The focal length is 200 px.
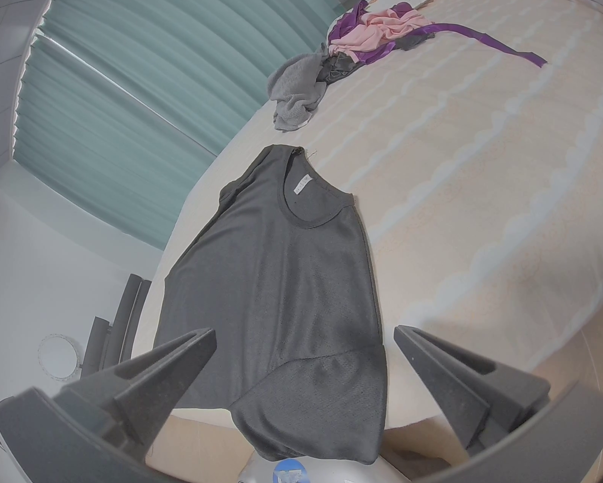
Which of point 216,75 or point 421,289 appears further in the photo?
point 216,75

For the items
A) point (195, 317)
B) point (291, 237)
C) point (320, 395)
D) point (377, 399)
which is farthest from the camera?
point (195, 317)

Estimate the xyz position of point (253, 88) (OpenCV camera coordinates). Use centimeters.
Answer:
(-37.0, -116.9, 123.1)

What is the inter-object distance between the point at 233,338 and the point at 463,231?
0.26m

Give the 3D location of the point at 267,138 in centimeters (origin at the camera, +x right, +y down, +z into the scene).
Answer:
(-9.9, -30.2, 53.0)

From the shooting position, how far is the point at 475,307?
0.299 ft

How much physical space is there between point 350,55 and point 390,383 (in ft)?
2.00

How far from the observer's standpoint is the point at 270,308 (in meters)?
0.21

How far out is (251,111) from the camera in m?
1.36

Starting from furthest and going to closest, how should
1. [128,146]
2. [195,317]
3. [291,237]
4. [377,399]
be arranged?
[128,146] > [195,317] > [291,237] > [377,399]

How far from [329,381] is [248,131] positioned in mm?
1026

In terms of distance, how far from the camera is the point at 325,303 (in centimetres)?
16.3

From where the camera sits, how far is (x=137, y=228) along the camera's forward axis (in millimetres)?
2049

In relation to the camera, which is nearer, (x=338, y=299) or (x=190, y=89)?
(x=338, y=299)

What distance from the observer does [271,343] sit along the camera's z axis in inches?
7.16

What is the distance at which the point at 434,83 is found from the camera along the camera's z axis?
183mm

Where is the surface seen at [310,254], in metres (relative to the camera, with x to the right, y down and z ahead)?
(0.010, 0.013, 0.204)

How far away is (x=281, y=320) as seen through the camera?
0.18 m

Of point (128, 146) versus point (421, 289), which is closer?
point (421, 289)

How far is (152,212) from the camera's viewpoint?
6.295ft

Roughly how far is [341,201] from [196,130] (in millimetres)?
1747

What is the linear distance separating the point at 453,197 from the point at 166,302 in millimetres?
684

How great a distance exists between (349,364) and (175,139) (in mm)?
1967
